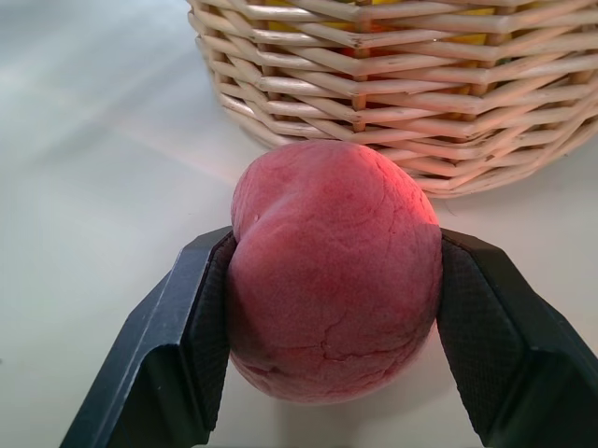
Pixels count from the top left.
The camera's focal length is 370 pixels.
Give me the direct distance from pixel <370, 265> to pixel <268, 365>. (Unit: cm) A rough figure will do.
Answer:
3 centimetres
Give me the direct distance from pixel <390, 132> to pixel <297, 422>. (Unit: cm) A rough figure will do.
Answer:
9 centimetres
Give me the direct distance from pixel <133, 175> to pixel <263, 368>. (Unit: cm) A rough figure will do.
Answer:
12 centimetres
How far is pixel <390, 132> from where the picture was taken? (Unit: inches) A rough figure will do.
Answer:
5 inches
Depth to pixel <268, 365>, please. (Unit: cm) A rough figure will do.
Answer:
8 centimetres
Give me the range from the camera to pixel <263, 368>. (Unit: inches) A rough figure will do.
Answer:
3 inches
